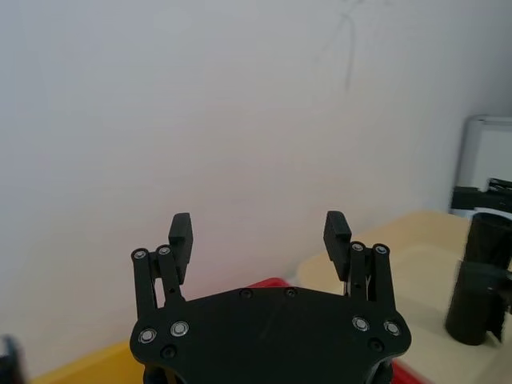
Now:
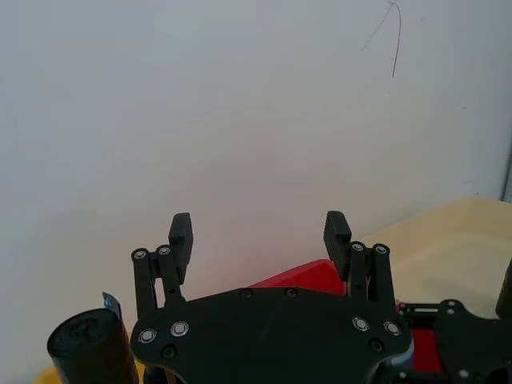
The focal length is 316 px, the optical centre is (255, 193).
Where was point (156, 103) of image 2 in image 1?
[22, 105]
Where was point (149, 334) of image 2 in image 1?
on the gripper
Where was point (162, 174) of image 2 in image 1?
[33, 192]
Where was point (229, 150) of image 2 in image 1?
[125, 163]
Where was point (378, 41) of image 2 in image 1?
[297, 51]
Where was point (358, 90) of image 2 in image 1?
[277, 101]
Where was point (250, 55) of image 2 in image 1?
[150, 55]
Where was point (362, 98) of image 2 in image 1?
[282, 110]
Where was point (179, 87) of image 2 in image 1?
[55, 87]
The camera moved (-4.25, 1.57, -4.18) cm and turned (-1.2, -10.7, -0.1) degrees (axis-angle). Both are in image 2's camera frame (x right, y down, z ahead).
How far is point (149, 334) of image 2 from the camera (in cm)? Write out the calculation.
Same point in image 1: it moves with the camera, so can't triangulate
Depth by eye ≈ 10.7 cm
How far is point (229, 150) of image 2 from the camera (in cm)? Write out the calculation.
Same point in image 1: (125, 163)
Lens distortion: small
Without the rotation = (125, 163) rotated by (1.2, 10.7, 0.1) degrees = (190, 158)
Shift in x = 190 − 229 = -39 px
Pixels from centre = 190 − 255 = -65 px
Depth = (focal length × move right − pixels from centre × move ahead) ÷ shift = (316 × (-4.25) − (-65) × (-4.18)) ÷ (-39) = (-1343 − 271.7) ÷ (-39) = -1614.7 ÷ (-39) = 41.4 cm
